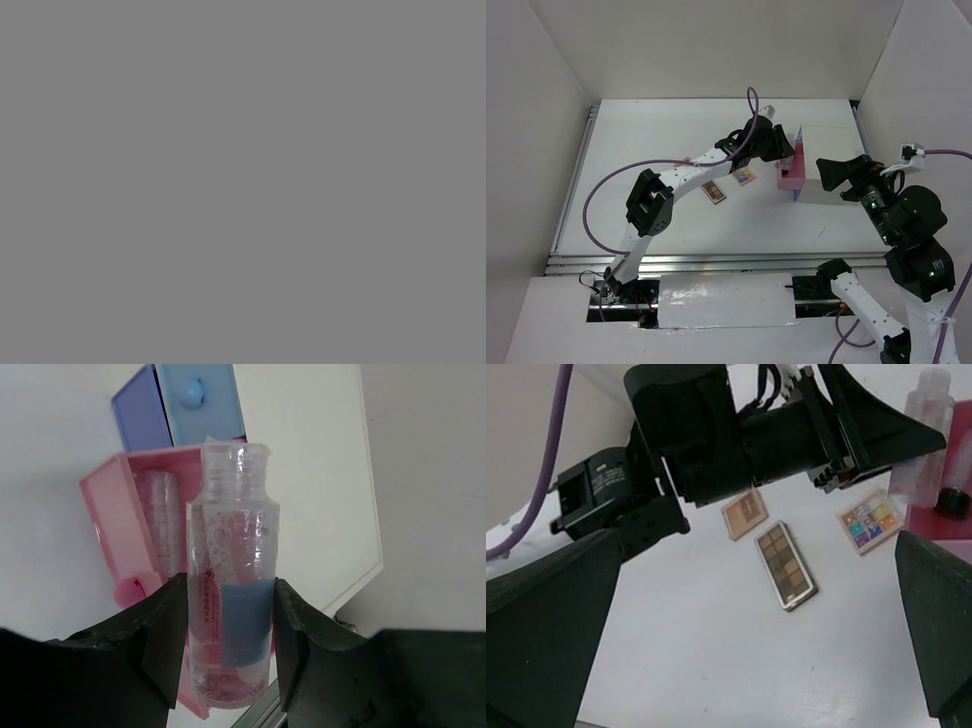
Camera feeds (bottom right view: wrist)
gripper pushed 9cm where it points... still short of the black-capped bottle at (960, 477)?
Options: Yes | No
Yes
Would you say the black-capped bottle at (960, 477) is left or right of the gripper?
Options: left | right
right
